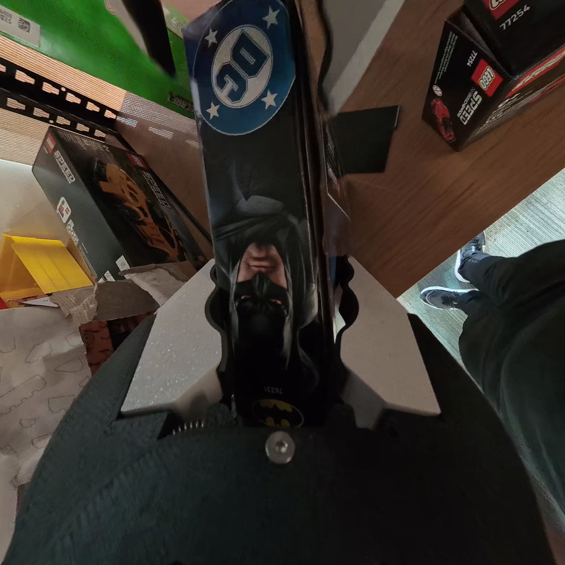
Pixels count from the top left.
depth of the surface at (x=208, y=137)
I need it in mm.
Along the camera's viewing axis, the surface at (x=208, y=137) is 93 mm out.
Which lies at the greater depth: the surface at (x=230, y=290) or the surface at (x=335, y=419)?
Out of the surface at (x=230, y=290) and the surface at (x=335, y=419), the one further from the camera is the surface at (x=230, y=290).
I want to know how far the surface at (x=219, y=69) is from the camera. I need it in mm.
In this image, the depth of the surface at (x=219, y=69) is roughly 87 mm.
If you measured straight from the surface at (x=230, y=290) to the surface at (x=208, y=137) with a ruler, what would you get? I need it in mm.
Straight-line distance, the surface at (x=230, y=290) to the surface at (x=208, y=137): 61 mm.
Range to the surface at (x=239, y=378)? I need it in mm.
The image puts the surface at (x=239, y=378) at a depth of 105 mm.
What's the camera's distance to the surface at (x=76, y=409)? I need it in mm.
The distance between the lens and the surface at (x=76, y=409) is 60 mm.
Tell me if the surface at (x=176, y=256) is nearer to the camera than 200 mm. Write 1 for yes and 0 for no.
0
